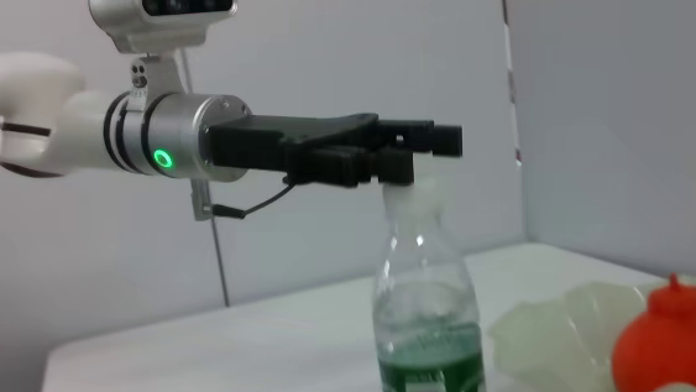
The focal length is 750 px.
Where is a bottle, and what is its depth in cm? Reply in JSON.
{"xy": [427, 330], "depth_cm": 39.8}
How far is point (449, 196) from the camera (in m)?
0.967
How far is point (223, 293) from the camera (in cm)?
86.7
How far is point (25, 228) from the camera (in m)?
0.778
